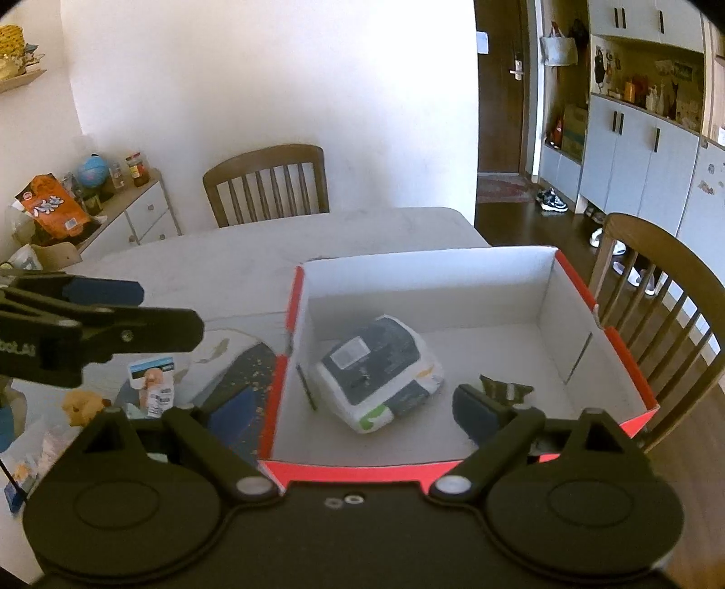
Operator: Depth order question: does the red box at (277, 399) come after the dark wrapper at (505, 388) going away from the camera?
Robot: No.
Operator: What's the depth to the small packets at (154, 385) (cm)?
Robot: 34.1 centimetres.
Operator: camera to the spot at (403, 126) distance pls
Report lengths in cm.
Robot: 111.6 centimetres.
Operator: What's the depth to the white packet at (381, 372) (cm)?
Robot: 30.5 centimetres.
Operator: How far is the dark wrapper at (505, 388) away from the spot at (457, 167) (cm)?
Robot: 116.9 centimetres.
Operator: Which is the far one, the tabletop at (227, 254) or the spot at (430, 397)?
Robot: The tabletop at (227, 254).
